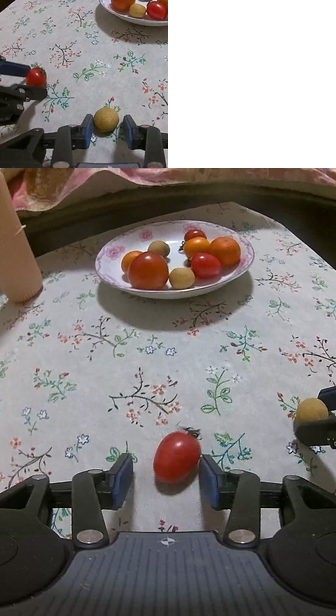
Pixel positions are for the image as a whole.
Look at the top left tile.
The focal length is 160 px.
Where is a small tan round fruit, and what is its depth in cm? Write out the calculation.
Location: (106, 119)
Endpoints: (95, 113), (116, 127)
Size in pixels = √((116 − 95)² + (127 − 113)²) = 25 px
True size ≈ 2.3 cm
Depth = focal length × true size ÷ size in pixels = 160 × 2.3 ÷ 25 = 14.7 cm
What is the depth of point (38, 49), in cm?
24.6
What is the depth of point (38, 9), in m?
0.32
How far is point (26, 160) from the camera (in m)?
0.05
